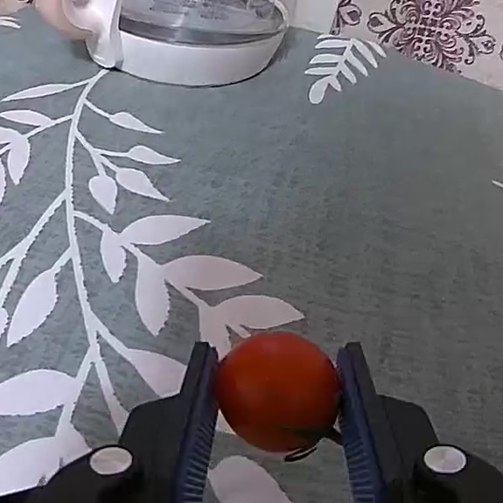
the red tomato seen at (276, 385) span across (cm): 2.6
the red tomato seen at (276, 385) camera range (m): 0.106
